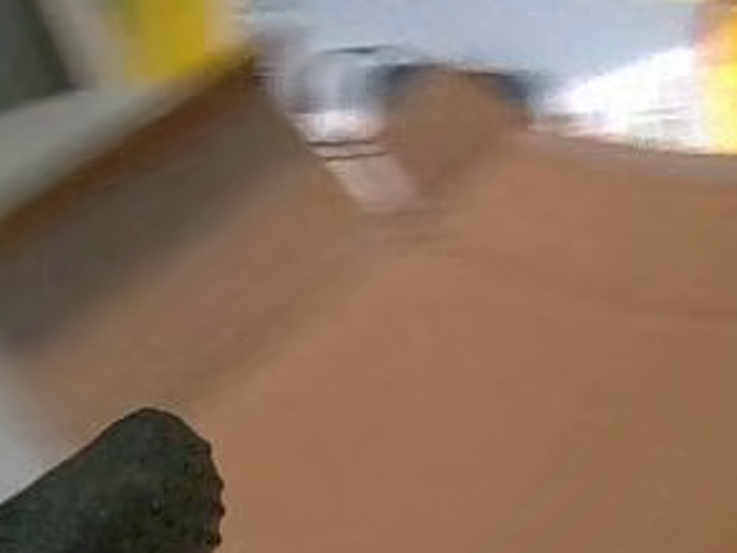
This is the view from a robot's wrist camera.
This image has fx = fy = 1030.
Input: depth from camera for the surface at <518, 299>
Use cm. A rough figure will do. Number only.
Output: 23
Input: Find the real distance, not the image one, between the surface at <445, 402> and the cardboard box at <649, 430>. Use cm. A rough figure will do. Number only.
Output: 4
Input: What's the distance to the surface at <200, 137> from the camera position, in cm? A rough figure will do. Number only.
Output: 24
Input: Measure how far the surface at <670, 241> and the surface at <309, 127> are from each other. Use cm. A rough figure will do. Number only.
Output: 9
Input: Along the viewing direction, how far away is the cardboard box at <649, 430>, in cm? A rough figure will do. Number only.
Output: 18
